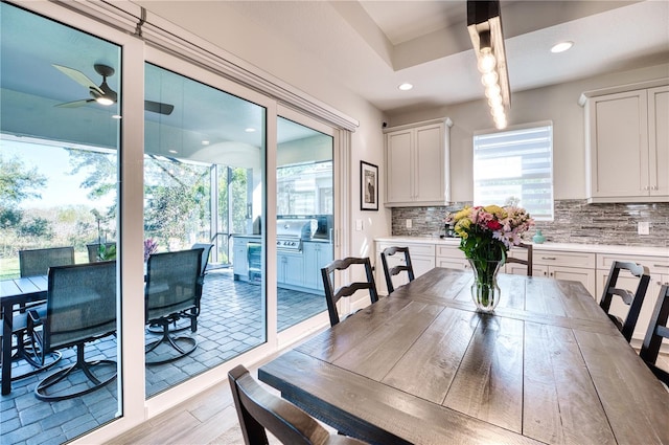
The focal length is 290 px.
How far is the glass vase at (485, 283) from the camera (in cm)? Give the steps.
Edges: (486, 261), (483, 312)
Real size ≈ 26.1 cm
Size in pixels = sqrt((486 - 483)^2 + (312 - 261)^2) = 51 px
Distance from the camera = focal length * real size / size in pixels = 290 * 26.1 / 51 = 148.4 cm
